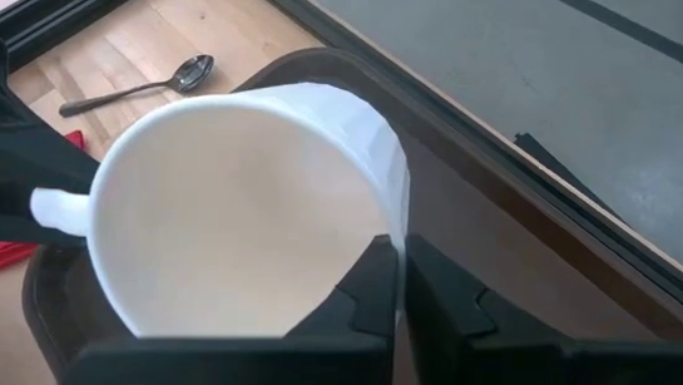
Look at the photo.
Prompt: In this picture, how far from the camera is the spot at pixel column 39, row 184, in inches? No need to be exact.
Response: 5 in

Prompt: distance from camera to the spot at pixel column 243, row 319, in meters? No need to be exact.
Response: 0.13 m

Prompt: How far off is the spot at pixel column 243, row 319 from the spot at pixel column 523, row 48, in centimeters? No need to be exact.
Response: 165 cm

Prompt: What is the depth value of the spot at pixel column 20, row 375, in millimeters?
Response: 324 mm

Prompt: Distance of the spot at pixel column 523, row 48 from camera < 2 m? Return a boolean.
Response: true

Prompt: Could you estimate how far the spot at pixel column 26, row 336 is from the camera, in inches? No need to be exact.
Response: 13 in

